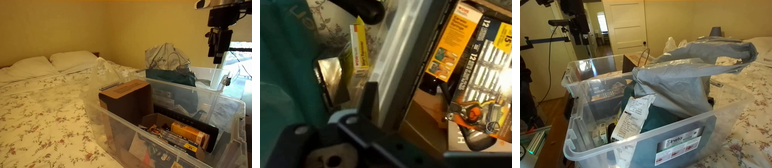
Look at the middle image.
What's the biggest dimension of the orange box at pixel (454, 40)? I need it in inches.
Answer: It comes to about 5.2 inches.
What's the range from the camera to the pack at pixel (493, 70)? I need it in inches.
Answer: Close to 19.4 inches.
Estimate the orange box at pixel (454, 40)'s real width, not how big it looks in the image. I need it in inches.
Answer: Around 1.8 inches, I'd say.
